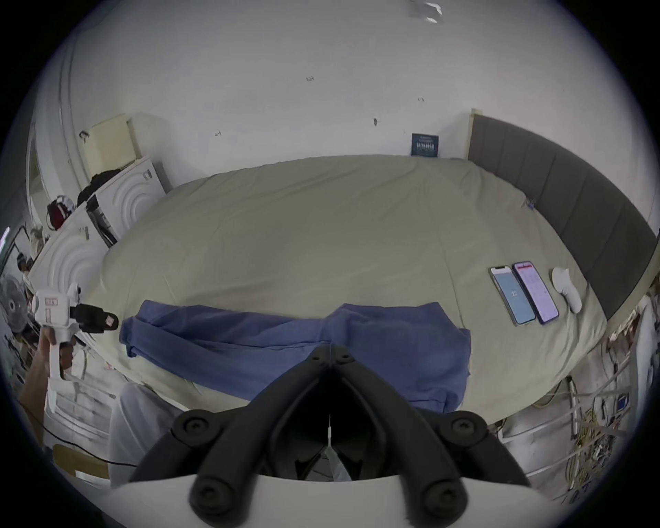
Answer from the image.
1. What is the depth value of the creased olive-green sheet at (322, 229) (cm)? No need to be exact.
Approx. 47 centimeters.
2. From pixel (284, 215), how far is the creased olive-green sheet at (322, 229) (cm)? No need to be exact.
Approx. 14 centimeters.
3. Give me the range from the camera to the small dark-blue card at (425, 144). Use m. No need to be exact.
Approx. 0.95 meters.
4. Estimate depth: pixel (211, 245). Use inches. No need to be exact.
Approx. 19 inches.
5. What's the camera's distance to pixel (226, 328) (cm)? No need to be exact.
Approx. 29 centimeters.
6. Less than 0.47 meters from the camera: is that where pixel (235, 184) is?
No.
